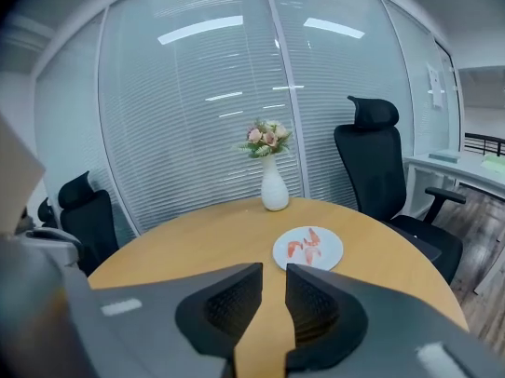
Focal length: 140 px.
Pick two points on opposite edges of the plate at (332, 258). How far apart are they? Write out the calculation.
Physical size ≈ 15.5 cm
Edges: (273, 247), (343, 249)
Apparent size = √((343 - 273)² + (249 - 247)²) = 70 px
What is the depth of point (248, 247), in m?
0.35
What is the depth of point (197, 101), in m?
0.55
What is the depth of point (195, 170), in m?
0.66
